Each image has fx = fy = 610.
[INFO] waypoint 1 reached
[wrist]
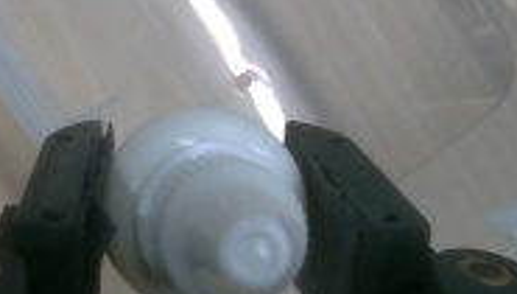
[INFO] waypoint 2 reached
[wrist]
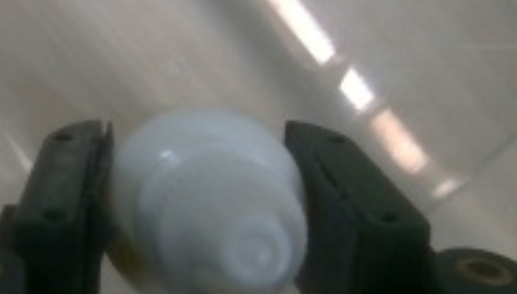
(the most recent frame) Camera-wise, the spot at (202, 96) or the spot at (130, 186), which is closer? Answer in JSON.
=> {"value": "spot at (130, 186)"}
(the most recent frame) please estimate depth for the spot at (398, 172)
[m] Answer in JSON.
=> {"value_m": 0.173}
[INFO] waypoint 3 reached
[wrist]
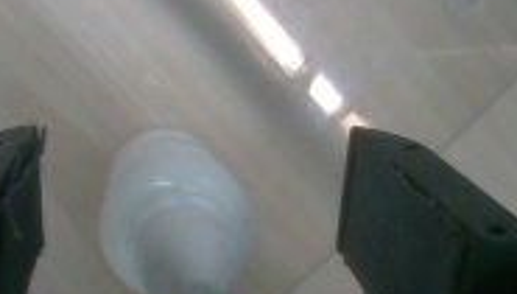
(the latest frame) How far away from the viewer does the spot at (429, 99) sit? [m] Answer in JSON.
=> {"value_m": 0.191}
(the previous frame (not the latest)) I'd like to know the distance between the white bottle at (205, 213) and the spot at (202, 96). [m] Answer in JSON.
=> {"value_m": 0.084}
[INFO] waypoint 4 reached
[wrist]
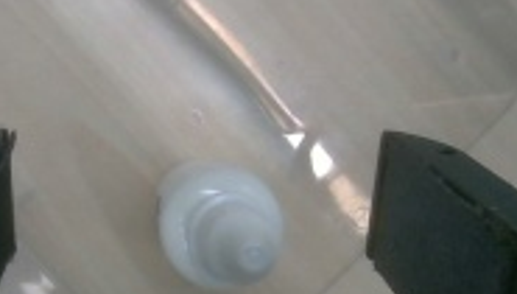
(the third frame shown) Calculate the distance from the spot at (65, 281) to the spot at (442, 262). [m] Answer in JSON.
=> {"value_m": 0.123}
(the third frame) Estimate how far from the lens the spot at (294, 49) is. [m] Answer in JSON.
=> {"value_m": 0.179}
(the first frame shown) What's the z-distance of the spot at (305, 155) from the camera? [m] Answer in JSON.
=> {"value_m": 0.098}
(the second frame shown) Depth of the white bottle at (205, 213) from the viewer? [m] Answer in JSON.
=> {"value_m": 0.077}
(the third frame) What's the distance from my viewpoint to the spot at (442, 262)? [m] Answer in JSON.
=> {"value_m": 0.082}
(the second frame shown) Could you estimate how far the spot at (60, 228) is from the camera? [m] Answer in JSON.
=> {"value_m": 0.070}
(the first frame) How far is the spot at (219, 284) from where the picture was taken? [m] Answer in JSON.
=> {"value_m": 0.077}
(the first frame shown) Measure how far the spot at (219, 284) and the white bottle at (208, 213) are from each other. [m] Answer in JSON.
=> {"value_m": 0.009}
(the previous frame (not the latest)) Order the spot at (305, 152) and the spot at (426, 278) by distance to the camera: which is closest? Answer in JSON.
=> {"value": "spot at (426, 278)"}
